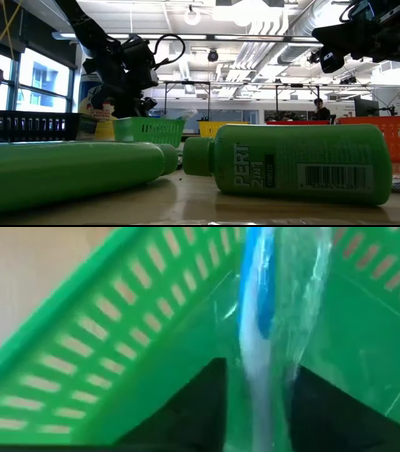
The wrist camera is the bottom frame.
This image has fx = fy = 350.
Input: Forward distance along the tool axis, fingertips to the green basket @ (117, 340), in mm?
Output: Roughly 12 millimetres ahead of the tips.
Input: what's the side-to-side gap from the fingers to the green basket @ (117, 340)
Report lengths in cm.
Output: Roughly 4.7 centimetres left for the green basket @ (117, 340).
